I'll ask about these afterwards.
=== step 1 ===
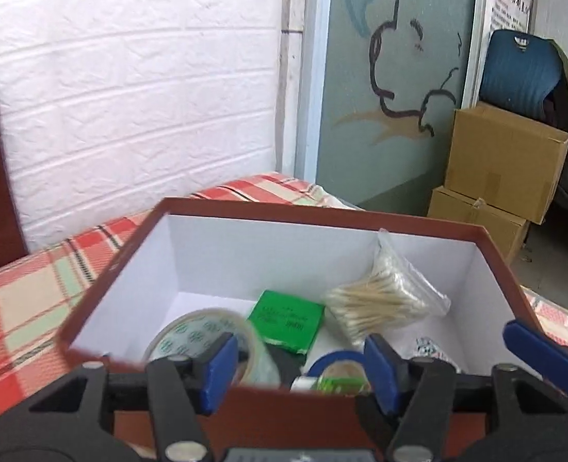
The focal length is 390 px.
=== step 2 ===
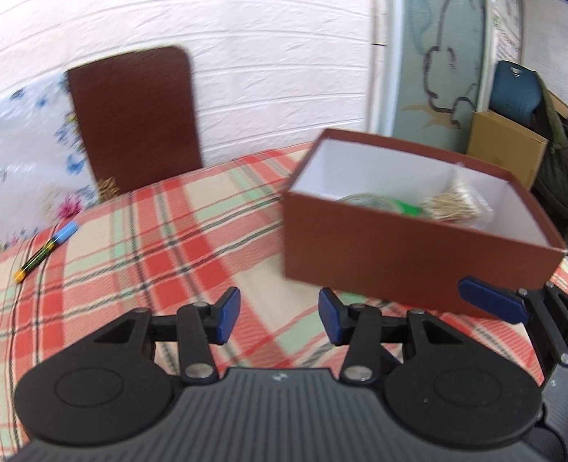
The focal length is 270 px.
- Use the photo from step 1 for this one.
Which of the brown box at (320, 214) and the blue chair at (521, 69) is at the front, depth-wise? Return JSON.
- {"estimate": "brown box"}
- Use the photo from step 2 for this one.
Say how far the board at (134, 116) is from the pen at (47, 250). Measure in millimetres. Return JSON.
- {"estimate_mm": 243}
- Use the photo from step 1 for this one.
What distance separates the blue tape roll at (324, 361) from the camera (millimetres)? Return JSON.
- {"estimate_mm": 270}
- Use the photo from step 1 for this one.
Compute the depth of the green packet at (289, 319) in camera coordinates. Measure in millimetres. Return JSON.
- {"estimate_mm": 312}
